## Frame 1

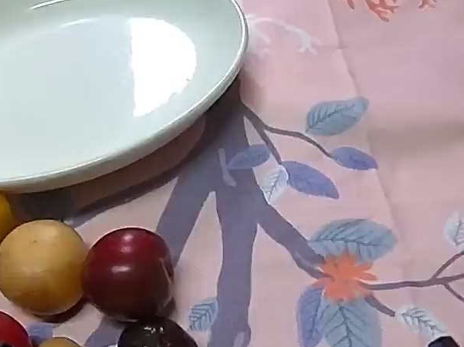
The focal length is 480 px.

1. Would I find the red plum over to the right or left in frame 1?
left
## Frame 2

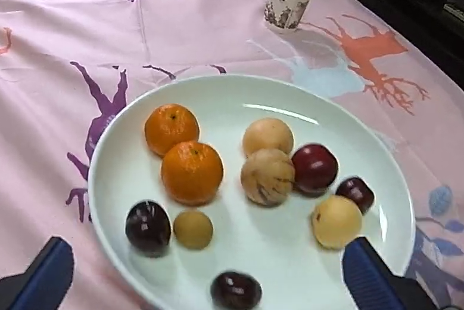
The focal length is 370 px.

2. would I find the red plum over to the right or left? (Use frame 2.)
right
